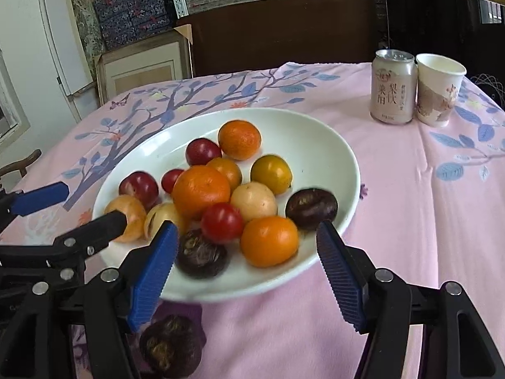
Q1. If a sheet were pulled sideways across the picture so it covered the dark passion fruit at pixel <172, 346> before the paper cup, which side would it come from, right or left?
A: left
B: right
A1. A: left

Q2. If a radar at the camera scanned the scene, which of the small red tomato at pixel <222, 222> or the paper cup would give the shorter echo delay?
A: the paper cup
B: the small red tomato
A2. B: the small red tomato

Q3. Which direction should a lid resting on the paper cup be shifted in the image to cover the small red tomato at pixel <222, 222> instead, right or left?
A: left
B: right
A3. A: left

